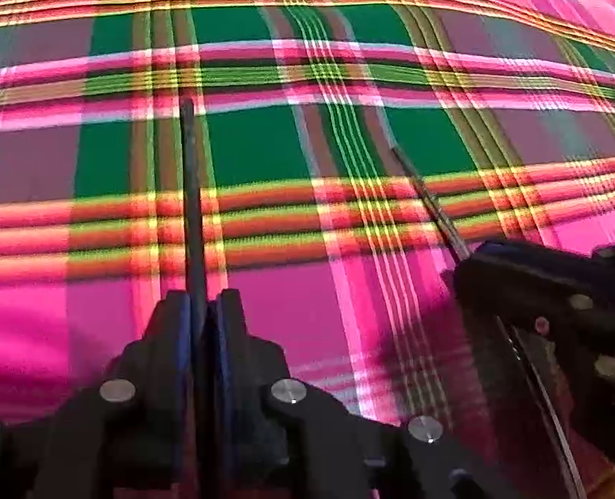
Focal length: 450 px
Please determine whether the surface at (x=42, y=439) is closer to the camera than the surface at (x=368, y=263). Yep.
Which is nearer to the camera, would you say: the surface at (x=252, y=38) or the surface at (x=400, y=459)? The surface at (x=400, y=459), I think.
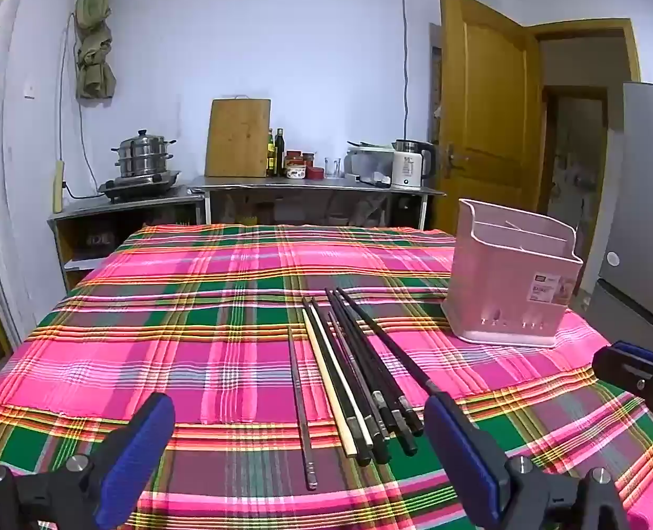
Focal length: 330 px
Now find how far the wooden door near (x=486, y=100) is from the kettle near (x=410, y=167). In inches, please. It comes to 27.9in.
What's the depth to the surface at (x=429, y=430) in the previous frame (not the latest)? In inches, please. About 3.0in.
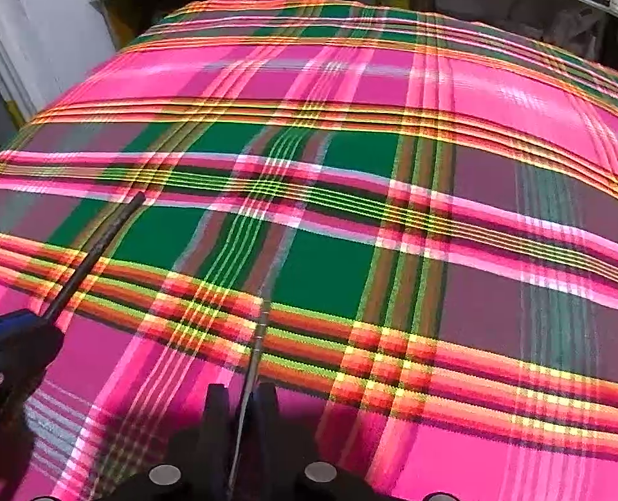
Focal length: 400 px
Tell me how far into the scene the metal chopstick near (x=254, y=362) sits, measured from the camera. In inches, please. Around 5.1in.
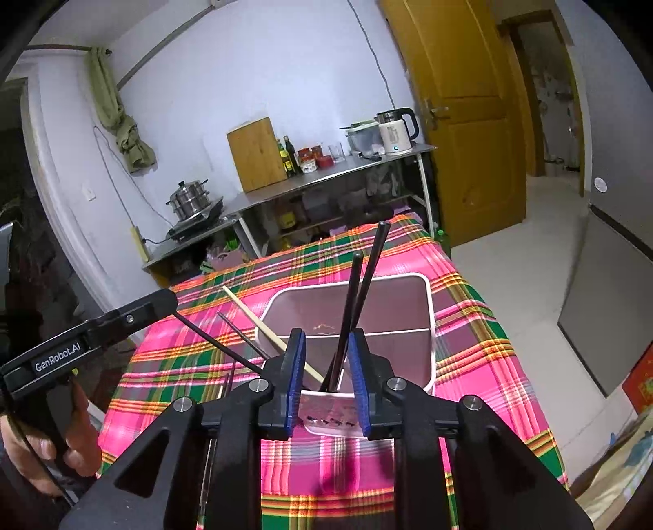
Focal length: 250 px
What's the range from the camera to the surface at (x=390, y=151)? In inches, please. 44.9in from the camera.
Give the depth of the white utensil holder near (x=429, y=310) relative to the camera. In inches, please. 6.6in, roughly.
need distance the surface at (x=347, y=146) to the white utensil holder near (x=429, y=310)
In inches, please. 62.1in or so.
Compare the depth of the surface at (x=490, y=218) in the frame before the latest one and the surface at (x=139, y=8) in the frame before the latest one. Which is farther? The surface at (x=139, y=8) in the frame before the latest one is farther.
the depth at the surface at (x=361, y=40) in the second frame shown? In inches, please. Somewhere near 61.5in.
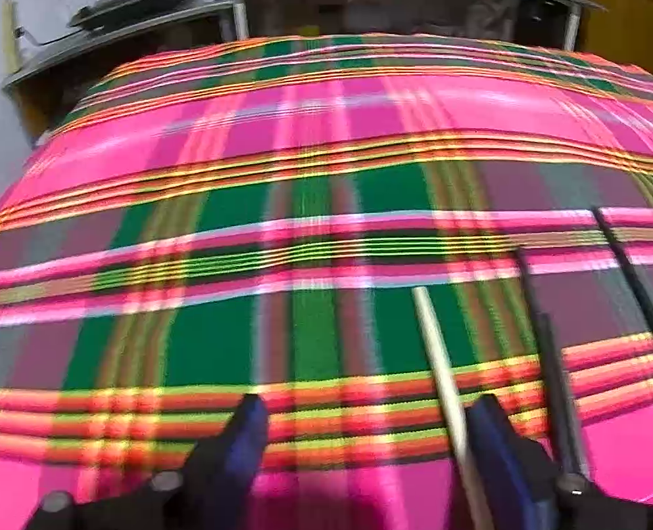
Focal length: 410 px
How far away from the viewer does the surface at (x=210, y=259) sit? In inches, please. 6.7in.
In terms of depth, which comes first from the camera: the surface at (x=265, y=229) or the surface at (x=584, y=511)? The surface at (x=584, y=511), by the look of it.
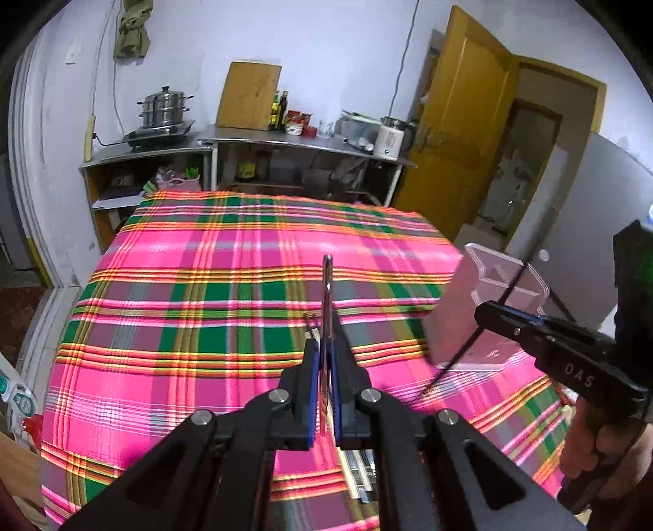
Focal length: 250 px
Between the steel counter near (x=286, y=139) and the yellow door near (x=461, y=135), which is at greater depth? The yellow door sits farther back.
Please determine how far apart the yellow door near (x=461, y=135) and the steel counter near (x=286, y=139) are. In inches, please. I'd say 46.4in.
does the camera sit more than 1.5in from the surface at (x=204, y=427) Yep.
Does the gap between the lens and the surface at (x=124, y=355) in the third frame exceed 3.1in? Yep.
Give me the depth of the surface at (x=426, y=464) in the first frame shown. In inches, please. Roughly 2.7in.
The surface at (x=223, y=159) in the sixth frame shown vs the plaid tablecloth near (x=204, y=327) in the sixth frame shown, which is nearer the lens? It's the plaid tablecloth near (x=204, y=327) in the sixth frame shown.
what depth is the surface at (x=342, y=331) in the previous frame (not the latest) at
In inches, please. The camera is 5.5in from the surface at (x=342, y=331) in the previous frame (not the latest).
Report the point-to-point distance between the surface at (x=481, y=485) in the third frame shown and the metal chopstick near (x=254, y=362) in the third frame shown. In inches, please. Somewhere around 3.4in.
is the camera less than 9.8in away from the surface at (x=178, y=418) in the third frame Yep.
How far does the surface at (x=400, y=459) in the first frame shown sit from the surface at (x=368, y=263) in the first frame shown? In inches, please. About 3.1in apart.
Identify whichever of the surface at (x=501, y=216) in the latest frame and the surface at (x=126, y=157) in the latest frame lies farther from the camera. The surface at (x=501, y=216) in the latest frame is further.
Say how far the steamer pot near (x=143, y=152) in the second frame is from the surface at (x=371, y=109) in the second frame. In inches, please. Looks like 48.9in.
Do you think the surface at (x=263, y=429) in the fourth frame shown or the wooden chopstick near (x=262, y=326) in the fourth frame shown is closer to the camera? Going with the surface at (x=263, y=429) in the fourth frame shown.
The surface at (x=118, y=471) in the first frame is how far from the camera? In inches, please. The surface at (x=118, y=471) in the first frame sits about 2.7in away.
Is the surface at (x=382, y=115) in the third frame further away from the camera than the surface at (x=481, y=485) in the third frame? Yep.
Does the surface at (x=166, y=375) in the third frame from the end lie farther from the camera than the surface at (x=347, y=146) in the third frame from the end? Nope.
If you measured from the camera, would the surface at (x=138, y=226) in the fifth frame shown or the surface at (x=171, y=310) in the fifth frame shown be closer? Going with the surface at (x=171, y=310) in the fifth frame shown.
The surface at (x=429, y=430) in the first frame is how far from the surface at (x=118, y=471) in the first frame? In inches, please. I'd say 2.2in.
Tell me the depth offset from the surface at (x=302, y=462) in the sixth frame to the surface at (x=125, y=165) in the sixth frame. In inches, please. 28.8in farther.
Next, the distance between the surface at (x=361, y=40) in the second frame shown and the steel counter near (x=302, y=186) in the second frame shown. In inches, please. Best guess: 42.2in.
